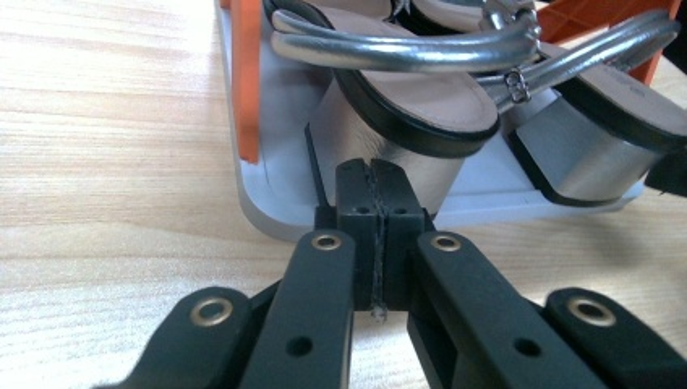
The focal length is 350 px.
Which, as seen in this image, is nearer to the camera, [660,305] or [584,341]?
[584,341]

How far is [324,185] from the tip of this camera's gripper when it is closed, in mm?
26

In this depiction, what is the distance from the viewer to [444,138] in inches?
3.47

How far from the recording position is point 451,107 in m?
0.10

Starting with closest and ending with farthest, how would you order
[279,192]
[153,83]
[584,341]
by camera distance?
[584,341] < [279,192] < [153,83]

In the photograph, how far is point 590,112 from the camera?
0.507ft

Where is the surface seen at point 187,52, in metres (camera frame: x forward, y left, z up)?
(0.179, 0.080, 0.073)

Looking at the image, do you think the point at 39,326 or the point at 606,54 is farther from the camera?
the point at 606,54

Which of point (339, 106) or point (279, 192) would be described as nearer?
point (339, 106)

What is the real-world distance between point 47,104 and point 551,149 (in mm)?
224

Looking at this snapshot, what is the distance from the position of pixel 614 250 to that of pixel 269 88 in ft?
0.66

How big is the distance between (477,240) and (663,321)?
0.333 feet

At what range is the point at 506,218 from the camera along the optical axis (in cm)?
17.4

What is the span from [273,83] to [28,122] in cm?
9.7

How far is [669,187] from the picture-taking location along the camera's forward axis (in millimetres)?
177

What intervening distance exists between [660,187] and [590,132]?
62 mm

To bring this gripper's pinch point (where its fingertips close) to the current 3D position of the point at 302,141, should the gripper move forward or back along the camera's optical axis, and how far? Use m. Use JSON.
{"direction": "forward", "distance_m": 0.046}

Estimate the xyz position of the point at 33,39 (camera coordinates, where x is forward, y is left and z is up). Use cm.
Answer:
(15.4, 13.7, 6.8)

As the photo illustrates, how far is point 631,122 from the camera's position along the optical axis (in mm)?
146

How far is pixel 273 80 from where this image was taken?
171mm

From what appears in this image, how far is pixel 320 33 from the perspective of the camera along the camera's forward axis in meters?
0.08

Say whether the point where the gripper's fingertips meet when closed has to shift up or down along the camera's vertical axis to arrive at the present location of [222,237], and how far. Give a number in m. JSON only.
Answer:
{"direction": "down", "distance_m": 0.020}

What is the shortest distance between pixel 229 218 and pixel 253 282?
0.089ft

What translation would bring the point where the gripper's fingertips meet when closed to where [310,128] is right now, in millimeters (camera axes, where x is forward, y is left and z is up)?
(39, 18, 23)

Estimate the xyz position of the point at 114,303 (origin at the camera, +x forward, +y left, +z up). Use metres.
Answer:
(0.105, 0.069, -0.033)

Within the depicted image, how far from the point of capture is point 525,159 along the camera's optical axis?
18.9 centimetres

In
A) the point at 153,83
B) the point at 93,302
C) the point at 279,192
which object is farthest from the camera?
the point at 153,83
